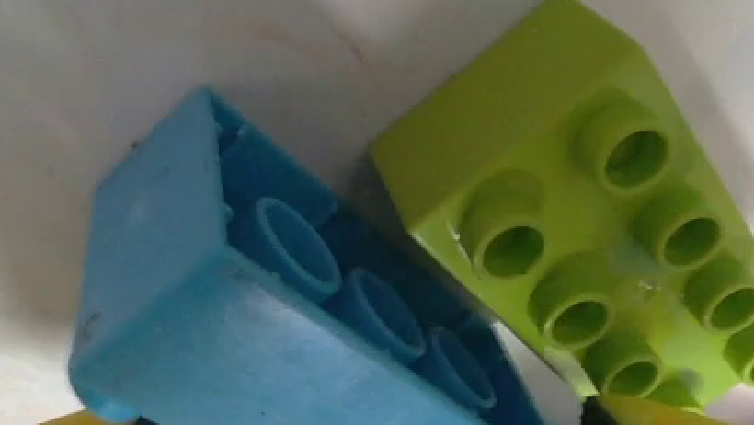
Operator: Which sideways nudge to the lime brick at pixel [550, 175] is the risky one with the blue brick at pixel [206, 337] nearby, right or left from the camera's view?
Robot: left
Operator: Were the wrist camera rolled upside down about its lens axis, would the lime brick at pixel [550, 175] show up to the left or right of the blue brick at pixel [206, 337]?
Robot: left
